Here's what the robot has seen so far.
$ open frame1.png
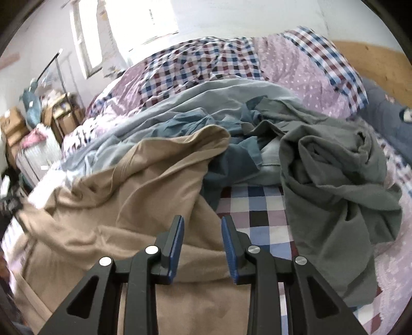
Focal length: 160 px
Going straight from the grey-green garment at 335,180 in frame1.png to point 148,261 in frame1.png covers 17.8 cm.
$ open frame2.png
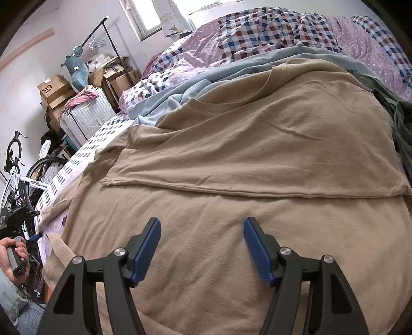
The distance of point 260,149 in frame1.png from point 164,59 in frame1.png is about 68.9 cm.
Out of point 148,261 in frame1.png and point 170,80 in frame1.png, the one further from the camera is point 170,80 in frame1.png.
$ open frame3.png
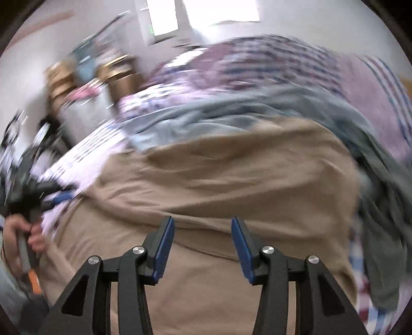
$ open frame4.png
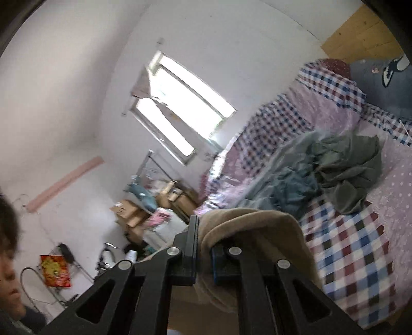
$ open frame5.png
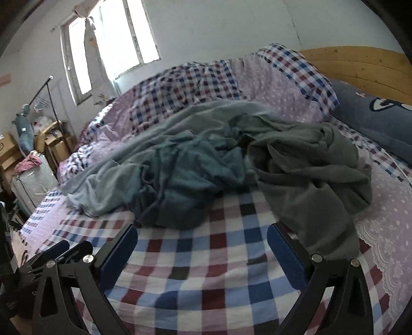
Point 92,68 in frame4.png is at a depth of 131.2 cm.
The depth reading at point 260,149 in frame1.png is 24.8 cm.
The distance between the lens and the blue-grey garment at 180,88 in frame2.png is 43.5 cm.
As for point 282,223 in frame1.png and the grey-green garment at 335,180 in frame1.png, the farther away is point 282,223 in frame1.png.
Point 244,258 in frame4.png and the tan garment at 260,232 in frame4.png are 2.8 cm apart.
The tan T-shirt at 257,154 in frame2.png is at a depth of 16.1 cm.
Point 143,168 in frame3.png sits 31.5 cm from the camera.
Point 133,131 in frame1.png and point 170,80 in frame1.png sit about 30.2 cm from each other.
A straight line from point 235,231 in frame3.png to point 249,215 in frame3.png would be 8.8 cm long.
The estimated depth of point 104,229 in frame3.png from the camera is 21.2 cm.
